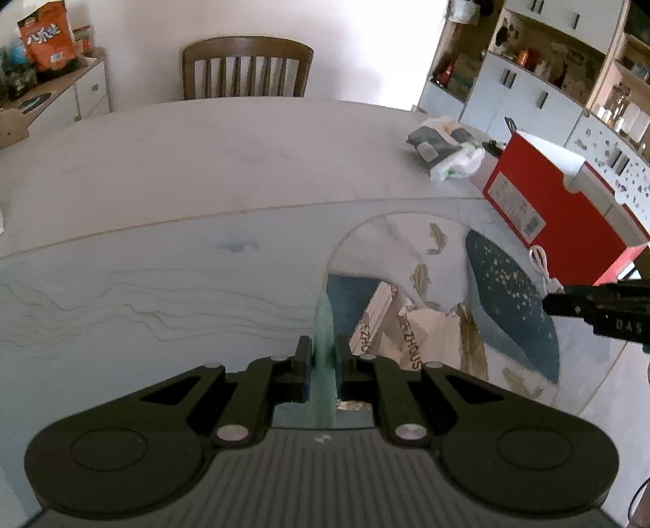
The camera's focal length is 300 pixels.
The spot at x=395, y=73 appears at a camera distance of 43in.
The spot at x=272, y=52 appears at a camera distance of 33in.
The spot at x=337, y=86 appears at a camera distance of 43in.
